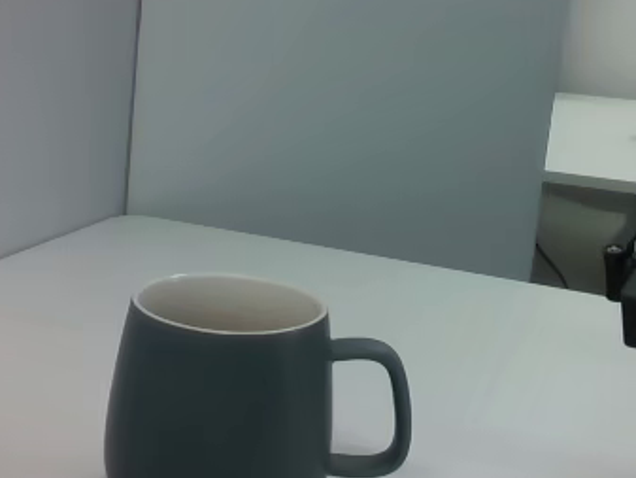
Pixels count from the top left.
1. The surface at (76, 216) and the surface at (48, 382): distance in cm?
30.3
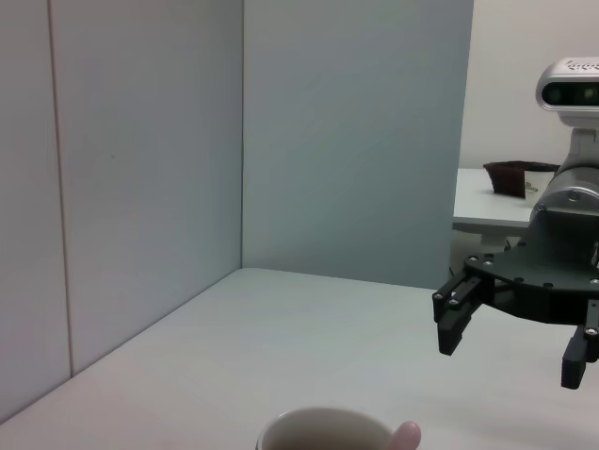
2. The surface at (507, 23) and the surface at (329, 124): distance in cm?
142.0
